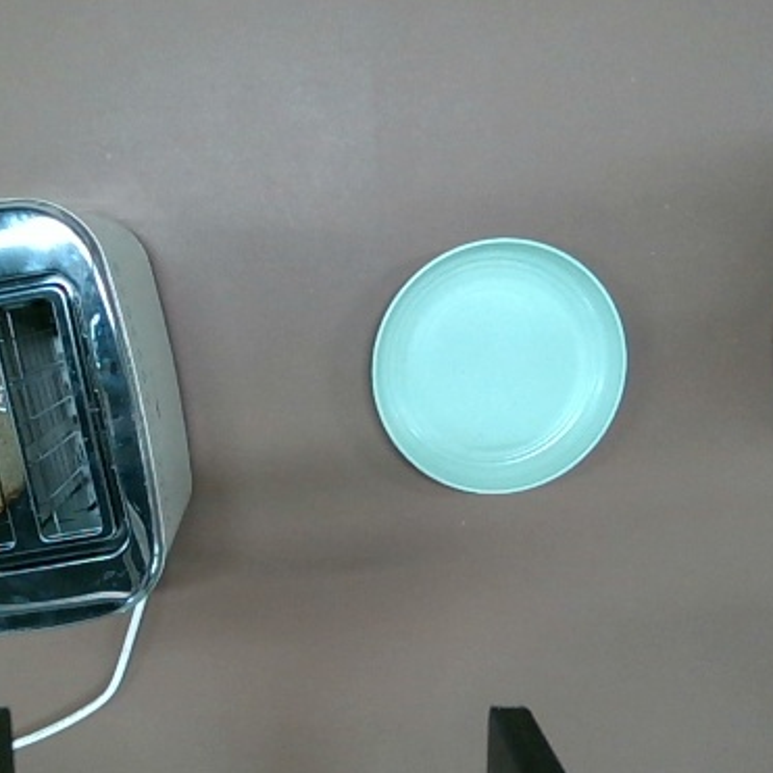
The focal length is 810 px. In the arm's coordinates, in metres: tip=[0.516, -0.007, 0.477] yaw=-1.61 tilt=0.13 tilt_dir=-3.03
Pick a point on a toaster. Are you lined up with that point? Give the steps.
Toaster: pixel (51, 290)
Where the gripper would land: (279, 369)
Offset right in the image ≈ -0.122 m
Offset up in the image ≈ 0.074 m
Image right, in the arm's axes = (cos(yaw), sin(yaw)) = (cos(-1.61), sin(-1.61)) = (-0.039, -0.999)
Image up, in the arm's axes = (-sin(yaw), cos(yaw)) = (0.999, -0.039)
Move = offset right · image right + offset up · image up = -0.122 · (-0.039, -0.999) + 0.074 · (0.999, -0.039) = (0.079, 0.119) m
New position = tip + move = (0.516, -0.007) + (0.079, 0.119) = (0.595, 0.112) m
Distance to move = √(0.079² + 0.119²) = 0.143 m
Lined up (within 0.02 m)? 0.143 ≥ 0.02, so no
